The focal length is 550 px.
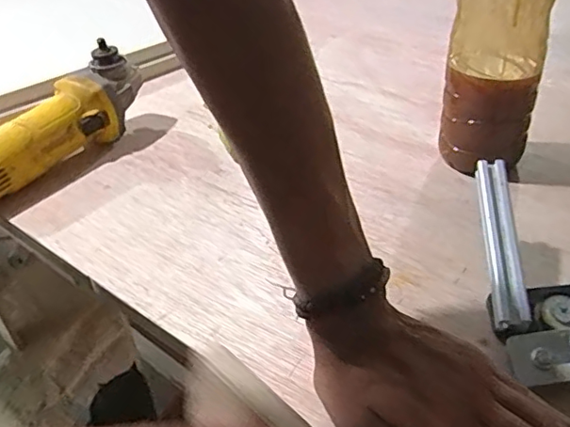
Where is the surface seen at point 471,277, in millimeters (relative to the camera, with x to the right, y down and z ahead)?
(144, 50, 413)

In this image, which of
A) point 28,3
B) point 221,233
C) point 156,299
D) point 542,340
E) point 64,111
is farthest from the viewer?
point 28,3

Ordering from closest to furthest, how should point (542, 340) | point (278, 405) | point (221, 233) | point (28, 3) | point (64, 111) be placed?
point (278, 405), point (542, 340), point (221, 233), point (64, 111), point (28, 3)

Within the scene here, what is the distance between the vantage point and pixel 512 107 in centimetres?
48.2

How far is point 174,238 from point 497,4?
1.097 ft

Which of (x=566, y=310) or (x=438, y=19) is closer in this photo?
(x=566, y=310)

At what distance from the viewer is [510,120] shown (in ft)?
1.619

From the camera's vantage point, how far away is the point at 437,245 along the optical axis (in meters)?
0.444

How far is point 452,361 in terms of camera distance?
0.950ft

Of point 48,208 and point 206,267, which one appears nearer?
point 206,267

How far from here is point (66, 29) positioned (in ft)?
6.192

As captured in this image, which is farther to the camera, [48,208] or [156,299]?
[48,208]

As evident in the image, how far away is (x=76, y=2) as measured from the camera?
6.047 feet

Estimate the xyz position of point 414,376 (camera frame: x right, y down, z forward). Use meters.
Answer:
(0.066, 0.084, 0.277)

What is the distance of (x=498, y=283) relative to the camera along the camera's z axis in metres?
0.360

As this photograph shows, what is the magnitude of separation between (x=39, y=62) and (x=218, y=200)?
1.653 metres

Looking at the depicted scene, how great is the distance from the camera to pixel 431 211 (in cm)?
48.9

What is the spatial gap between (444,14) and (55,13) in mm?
1361

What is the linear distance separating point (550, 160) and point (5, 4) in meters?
1.854

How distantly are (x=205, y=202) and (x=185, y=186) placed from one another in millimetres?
40

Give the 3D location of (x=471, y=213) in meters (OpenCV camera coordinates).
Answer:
(0.168, 0.000, 0.484)

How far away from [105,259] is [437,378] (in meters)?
0.297

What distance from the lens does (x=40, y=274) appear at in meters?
1.813
